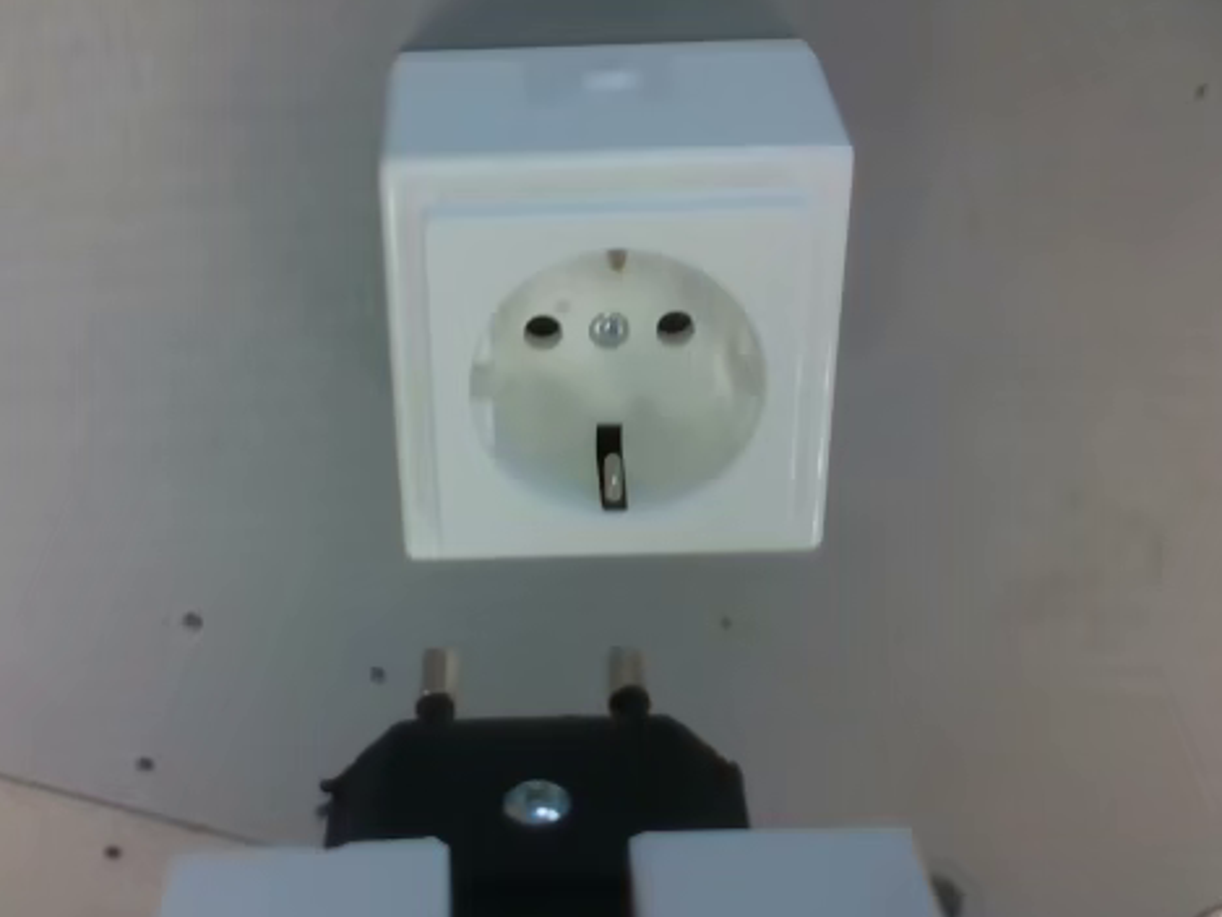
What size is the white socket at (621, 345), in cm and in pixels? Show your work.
Physical size ≈ 7.5 cm
Endpoints: (614, 48), (626, 553)
Apparent size = √((626 - 614)² + (553 - 48)²) = 505 px
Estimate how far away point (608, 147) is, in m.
0.203
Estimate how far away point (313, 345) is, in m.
0.265
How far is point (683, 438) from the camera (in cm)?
22.7
